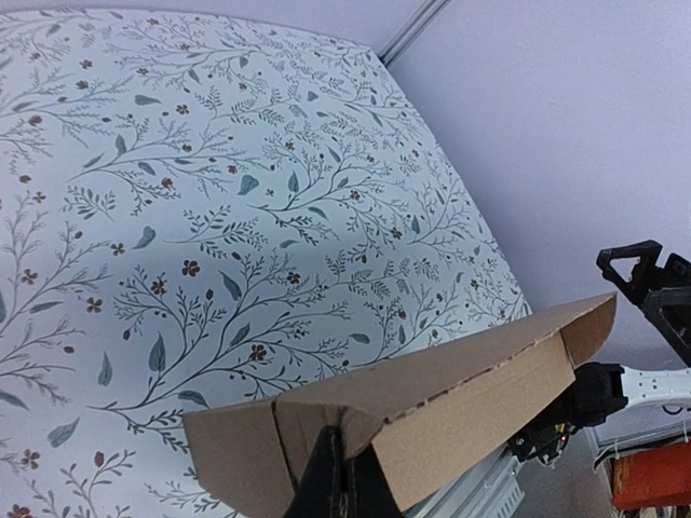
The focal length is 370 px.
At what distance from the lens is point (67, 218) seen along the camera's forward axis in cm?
25.9

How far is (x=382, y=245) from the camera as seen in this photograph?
18.33 inches

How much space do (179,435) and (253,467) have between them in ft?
0.496

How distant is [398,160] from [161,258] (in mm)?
409

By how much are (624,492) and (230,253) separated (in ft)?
3.098

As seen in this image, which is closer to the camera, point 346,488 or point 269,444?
point 346,488

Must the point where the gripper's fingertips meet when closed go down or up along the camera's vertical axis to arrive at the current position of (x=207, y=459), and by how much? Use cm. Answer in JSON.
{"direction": "down", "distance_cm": 7.1}

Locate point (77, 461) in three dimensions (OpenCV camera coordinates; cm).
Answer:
(-18.9, 14.9, 18.7)

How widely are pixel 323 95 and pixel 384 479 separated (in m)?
0.569

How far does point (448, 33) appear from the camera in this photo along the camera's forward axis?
2.240ft

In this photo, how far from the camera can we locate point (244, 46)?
50.0cm

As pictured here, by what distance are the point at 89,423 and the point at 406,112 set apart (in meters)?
0.698

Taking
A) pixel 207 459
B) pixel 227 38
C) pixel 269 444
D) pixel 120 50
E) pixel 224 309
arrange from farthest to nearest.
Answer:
1. pixel 227 38
2. pixel 120 50
3. pixel 224 309
4. pixel 207 459
5. pixel 269 444

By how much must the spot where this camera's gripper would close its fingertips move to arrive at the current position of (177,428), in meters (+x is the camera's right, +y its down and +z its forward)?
(-0.127, 0.083, 0.150)

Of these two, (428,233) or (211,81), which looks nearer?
(211,81)

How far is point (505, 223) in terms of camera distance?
69.2 cm

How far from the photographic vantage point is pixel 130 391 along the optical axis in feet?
0.773

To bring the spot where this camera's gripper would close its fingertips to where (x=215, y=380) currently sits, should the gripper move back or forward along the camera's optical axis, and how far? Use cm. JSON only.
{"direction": "forward", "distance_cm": 18.6}

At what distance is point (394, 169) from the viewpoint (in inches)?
22.09

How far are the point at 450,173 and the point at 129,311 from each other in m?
0.590

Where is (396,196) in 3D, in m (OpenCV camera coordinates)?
(0.080, -0.082, 0.531)

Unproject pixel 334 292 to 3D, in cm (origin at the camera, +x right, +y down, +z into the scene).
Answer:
(-0.8, 4.2, 38.8)

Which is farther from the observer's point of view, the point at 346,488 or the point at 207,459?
the point at 207,459

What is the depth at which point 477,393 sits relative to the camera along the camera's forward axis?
7.04 inches

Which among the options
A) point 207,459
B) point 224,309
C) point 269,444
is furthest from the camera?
point 224,309

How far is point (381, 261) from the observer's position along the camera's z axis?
45.1 cm

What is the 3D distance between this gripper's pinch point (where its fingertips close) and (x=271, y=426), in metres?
0.033
